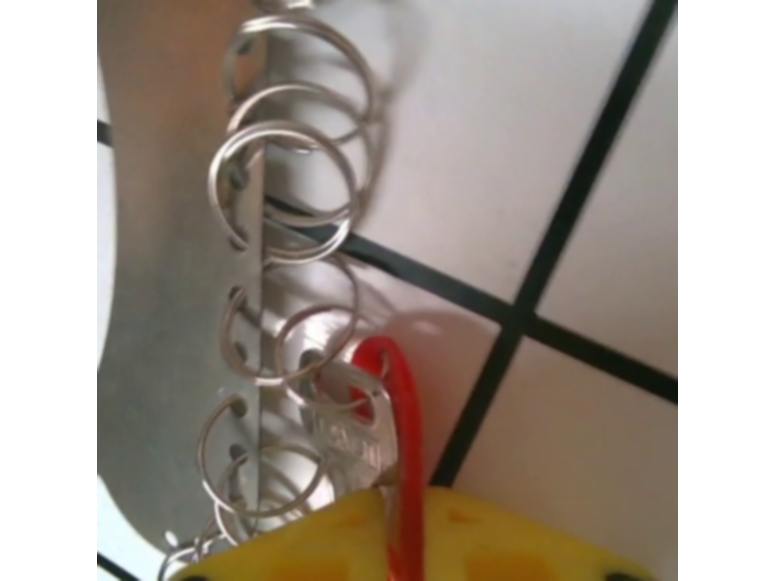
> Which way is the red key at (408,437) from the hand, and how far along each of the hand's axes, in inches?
Right by 0.0 inches, up by 0.6 inches, forward by 0.1 inches.
